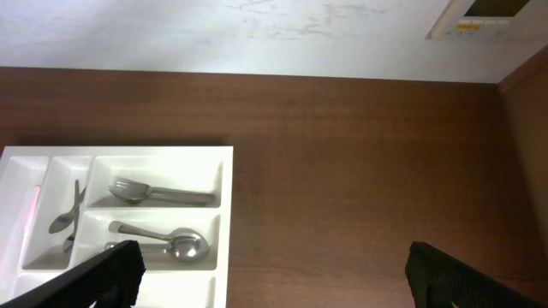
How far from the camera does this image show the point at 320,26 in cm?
51.0

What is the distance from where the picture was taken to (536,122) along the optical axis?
21.85 inches

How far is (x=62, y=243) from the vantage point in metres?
0.506

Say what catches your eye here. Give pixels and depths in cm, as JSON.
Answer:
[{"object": "white wall panel", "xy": [481, 20], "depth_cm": 46.5}]

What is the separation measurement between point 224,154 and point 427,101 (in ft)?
1.535

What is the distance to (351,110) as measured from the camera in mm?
613

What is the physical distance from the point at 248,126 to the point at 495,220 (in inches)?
20.48

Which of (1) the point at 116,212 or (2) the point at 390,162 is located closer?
(1) the point at 116,212

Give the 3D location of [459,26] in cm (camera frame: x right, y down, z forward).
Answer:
(32.9, -22.1, 48.2)

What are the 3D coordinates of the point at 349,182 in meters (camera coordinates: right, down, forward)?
(0.156, 0.059, 0.554)

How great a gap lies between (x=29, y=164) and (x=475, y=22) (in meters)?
0.863

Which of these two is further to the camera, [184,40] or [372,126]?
[372,126]

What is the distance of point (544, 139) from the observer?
539 mm

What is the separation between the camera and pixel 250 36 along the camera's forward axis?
0.539 metres

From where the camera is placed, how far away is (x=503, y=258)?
506 millimetres

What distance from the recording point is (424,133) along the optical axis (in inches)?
23.46

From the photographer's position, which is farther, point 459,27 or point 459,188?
point 459,188

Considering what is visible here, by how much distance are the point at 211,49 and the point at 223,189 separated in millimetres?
295
